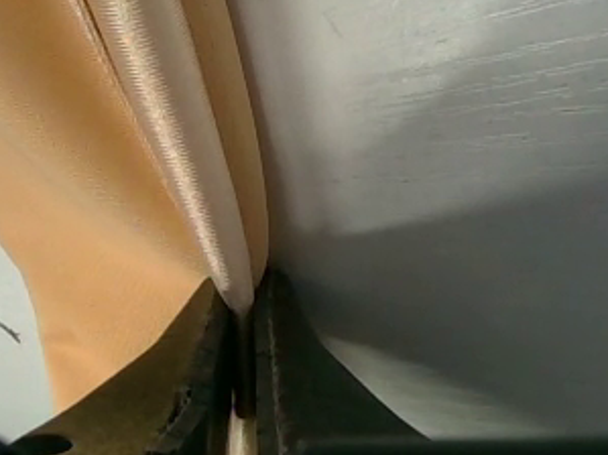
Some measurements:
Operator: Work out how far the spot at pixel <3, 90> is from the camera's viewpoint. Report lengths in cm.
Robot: 14.3 cm
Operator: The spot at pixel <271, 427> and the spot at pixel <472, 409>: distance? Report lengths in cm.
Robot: 6.3 cm
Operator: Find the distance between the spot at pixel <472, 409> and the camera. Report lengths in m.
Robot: 0.136 m
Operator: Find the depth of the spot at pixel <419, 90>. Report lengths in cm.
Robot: 10.8 cm
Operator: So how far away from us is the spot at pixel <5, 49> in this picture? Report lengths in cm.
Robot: 14.0 cm
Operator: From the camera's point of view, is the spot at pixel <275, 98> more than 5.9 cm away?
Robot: yes
